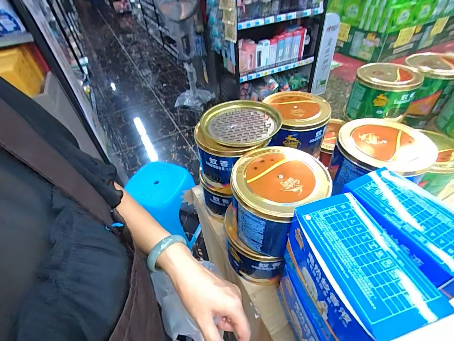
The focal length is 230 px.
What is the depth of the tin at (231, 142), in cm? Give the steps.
Opposite edges: (267, 105), (208, 185)
Actual span ~ 19.7 cm
Apparent span = sqrt((267 - 208)**2 + (185 - 105)**2) = 99 px
Depth = focal length * actual span / apparent span = 230 * 19.7 / 99 = 45.8 cm
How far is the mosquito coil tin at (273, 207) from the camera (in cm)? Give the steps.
Opposite edges: (280, 146), (280, 258)
Actual span ~ 17.5 cm
Apparent span = 258 - 146 = 112 px
Depth = focal length * actual span / apparent span = 230 * 17.5 / 112 = 35.9 cm
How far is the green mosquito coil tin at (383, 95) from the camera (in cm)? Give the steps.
Opposite edges: (352, 85), (421, 85)
Actual span ~ 17.2 cm
Apparent span = 421 - 352 = 69 px
Depth = focal length * actual span / apparent span = 230 * 17.2 / 69 = 57.3 cm
